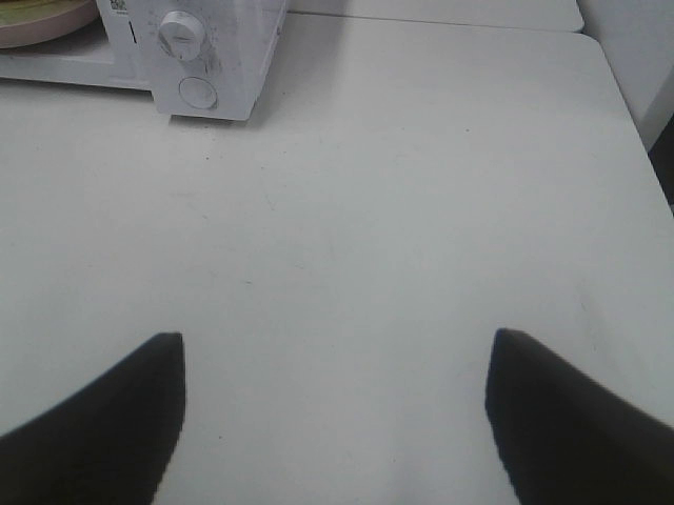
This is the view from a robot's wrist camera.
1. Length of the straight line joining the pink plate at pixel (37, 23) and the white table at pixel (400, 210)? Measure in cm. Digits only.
39.4
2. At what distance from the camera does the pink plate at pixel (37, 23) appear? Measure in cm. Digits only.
51.2
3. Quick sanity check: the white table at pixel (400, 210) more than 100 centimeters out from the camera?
Nope
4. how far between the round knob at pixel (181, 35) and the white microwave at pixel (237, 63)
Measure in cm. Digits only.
5.4
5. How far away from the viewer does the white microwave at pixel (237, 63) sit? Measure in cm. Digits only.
47.3
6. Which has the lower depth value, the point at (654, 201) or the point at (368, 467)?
point at (368, 467)
